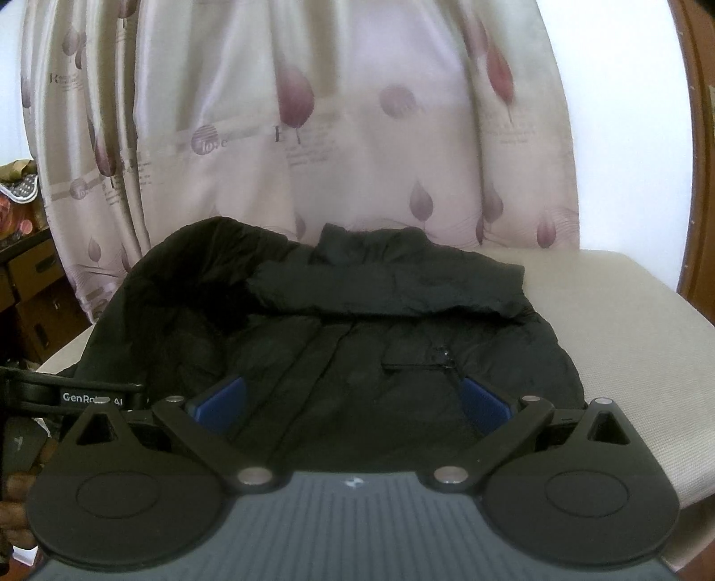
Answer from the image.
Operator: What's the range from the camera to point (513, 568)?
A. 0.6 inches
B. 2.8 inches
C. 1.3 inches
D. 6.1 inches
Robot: C.
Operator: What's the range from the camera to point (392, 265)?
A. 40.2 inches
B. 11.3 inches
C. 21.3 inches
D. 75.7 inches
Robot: C.
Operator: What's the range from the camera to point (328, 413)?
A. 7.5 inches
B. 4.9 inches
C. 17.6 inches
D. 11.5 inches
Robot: D.
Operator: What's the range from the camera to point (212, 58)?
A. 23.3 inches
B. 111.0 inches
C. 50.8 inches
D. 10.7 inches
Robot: A.
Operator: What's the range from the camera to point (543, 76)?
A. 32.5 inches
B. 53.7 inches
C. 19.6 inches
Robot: C.
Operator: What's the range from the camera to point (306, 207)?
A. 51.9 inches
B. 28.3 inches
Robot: B.
